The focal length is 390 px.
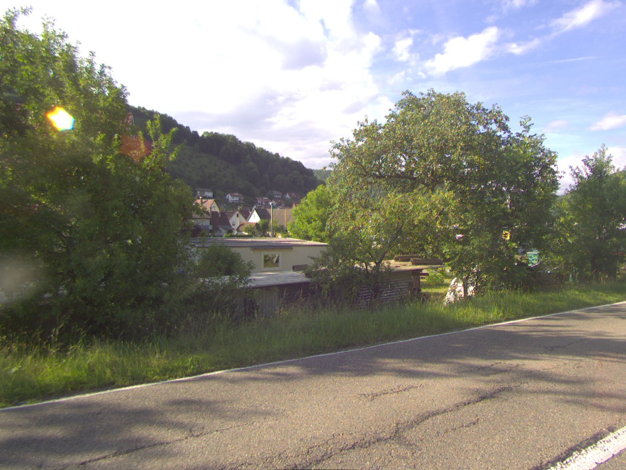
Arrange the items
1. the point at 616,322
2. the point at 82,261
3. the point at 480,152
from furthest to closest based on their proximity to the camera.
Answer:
the point at 480,152
the point at 616,322
the point at 82,261

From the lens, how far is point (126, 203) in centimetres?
718

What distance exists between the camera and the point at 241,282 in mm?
7407

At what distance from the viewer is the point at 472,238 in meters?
11.5

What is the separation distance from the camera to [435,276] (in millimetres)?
22049

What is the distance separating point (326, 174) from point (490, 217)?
5343 millimetres

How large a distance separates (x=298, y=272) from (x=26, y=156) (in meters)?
5.91

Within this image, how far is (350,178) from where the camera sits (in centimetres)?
1253

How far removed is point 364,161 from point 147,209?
8319 mm

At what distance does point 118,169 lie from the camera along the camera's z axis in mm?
6234

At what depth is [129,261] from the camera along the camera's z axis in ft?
18.8

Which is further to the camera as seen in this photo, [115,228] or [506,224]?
[506,224]

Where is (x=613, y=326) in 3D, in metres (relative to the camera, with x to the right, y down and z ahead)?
(5.18, 1.52, 6.56)

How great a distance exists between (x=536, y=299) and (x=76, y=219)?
9314 mm

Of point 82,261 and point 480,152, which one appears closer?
point 82,261

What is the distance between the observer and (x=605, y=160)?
15999mm

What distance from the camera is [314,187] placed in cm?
4502

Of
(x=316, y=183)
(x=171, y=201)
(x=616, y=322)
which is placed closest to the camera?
(x=171, y=201)

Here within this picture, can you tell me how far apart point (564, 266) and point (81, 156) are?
650 inches

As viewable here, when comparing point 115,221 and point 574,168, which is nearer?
point 115,221

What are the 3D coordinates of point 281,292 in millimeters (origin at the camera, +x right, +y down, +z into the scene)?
(-725, 1301, 9045)

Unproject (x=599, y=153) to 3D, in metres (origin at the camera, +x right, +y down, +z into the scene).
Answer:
(11.79, -3.23, 15.74)

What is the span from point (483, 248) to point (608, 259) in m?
11.9
